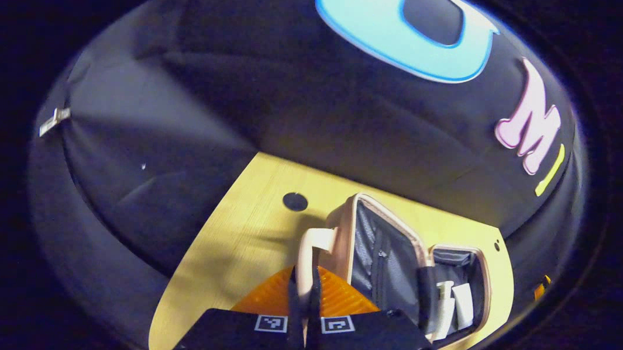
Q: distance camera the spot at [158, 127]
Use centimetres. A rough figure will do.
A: 26 centimetres.
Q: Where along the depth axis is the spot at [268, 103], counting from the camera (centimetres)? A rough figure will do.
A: 28 centimetres.
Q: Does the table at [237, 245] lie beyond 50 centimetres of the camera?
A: No.
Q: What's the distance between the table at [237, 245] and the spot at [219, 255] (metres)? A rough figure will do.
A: 0.04 metres.
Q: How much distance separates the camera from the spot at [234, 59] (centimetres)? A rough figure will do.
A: 21 centimetres.
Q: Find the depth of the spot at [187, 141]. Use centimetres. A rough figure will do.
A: 31 centimetres.
